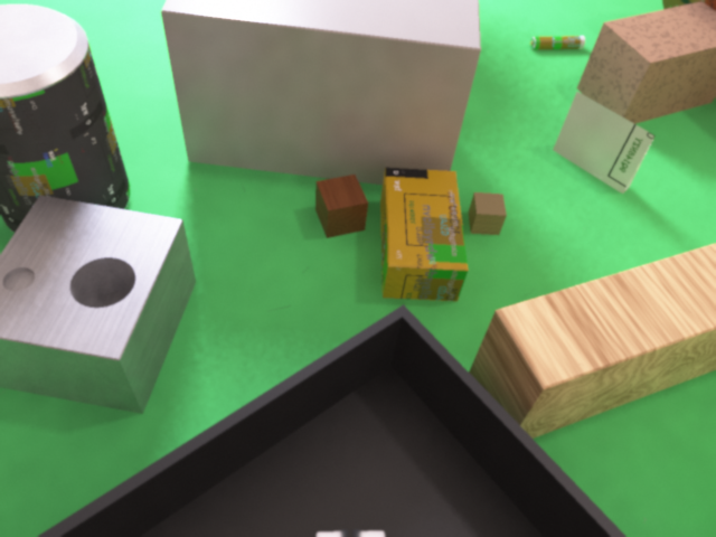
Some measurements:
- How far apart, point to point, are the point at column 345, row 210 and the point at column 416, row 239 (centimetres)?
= 5
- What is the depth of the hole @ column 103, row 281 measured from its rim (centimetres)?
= 3
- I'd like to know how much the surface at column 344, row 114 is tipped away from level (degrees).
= 90
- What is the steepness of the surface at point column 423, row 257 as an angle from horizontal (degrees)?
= 0
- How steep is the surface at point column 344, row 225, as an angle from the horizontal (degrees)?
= 90
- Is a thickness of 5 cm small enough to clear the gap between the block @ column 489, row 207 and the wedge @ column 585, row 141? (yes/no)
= Yes
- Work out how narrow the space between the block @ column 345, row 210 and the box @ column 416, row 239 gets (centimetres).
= 1
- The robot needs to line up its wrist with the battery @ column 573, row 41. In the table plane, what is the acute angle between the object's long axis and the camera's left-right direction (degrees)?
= 8
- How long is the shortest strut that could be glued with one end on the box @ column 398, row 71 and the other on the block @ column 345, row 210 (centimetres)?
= 2
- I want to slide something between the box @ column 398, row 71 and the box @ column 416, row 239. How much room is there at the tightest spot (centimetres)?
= 1
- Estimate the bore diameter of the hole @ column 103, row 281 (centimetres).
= 3
